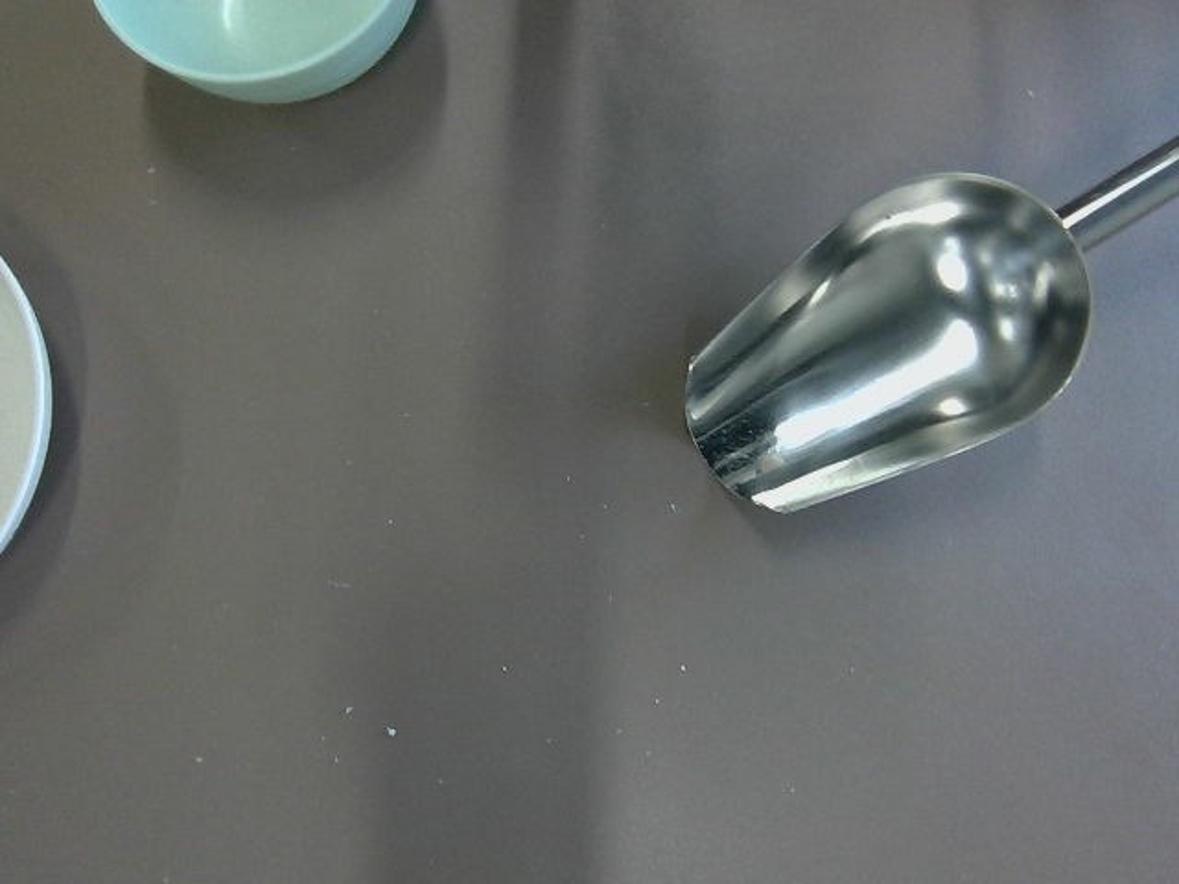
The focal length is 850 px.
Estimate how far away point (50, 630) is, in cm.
35.6
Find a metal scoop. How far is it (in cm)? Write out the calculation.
Pixel: (980, 348)
Edge pixels: (888, 192), (1006, 430)
Size in pixels = sqrt((1006 - 888)**2 + (430 - 192)**2) = 266 px
Real size ~ 8.8 cm
Distance = focal length * real size / size in pixels = 850 * 8.8 / 266 = 28.1 cm
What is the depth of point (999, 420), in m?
0.281
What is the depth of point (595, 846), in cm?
33.3
